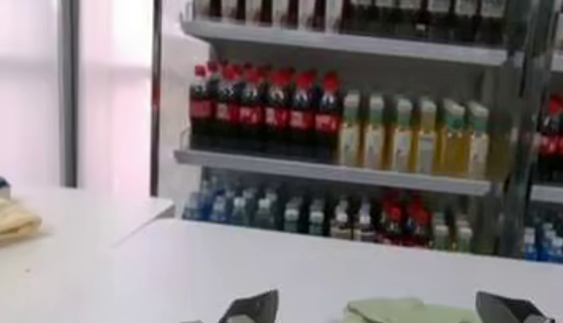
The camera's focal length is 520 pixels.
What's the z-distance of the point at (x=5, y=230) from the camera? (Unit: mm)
Roughly 595 mm.
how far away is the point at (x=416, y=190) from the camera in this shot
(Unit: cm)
Roughly 162.0 cm.
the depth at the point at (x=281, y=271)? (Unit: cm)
Roughly 56.6 cm.
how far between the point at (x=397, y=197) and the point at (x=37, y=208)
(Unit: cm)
Roughly 113.9 cm.
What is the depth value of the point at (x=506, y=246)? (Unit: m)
Roughly 1.333 m.
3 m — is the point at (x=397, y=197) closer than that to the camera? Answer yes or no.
Yes.
